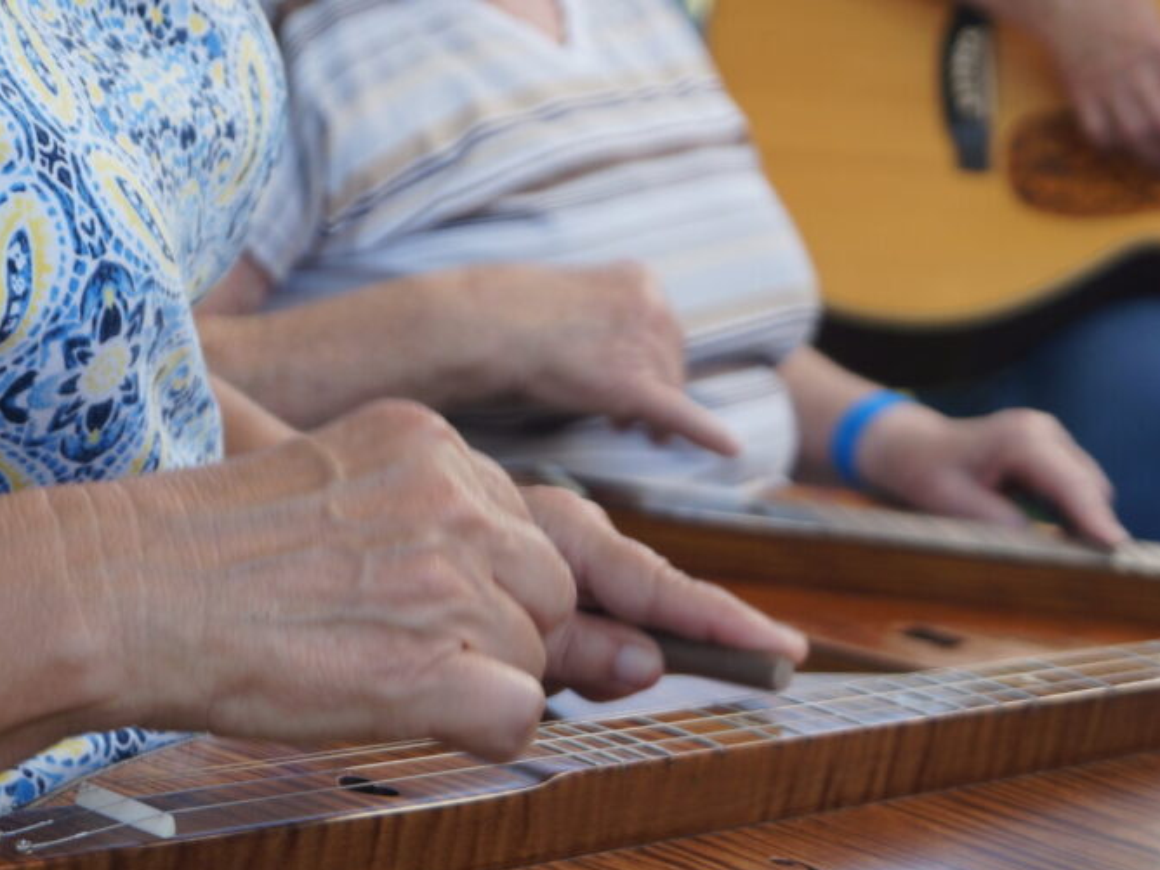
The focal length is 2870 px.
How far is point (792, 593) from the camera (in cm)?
118.5
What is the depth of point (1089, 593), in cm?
120.0
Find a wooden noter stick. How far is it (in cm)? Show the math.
Position in the image: (725, 662)
Opposite edges: (657, 646), (790, 676)
Size in the image = √((790 - 657)² + (676 - 646)²) = 136 px
Physical size ≈ 4.5 cm
Depth = focal length × physical size / size in the image = 2870 × 4.5 / 136 = 95.0 cm
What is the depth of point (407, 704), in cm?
82.1
